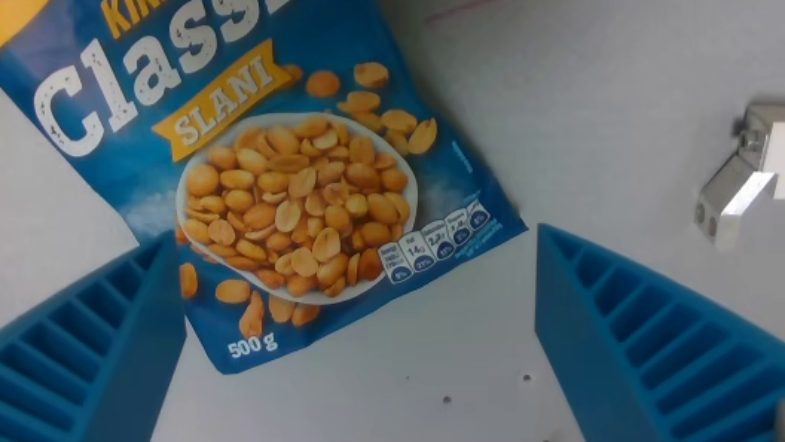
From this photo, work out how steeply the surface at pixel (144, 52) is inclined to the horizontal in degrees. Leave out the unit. 8
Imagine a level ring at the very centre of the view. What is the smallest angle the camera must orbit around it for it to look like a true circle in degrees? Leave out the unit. 26
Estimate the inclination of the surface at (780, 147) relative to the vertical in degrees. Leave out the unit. 88
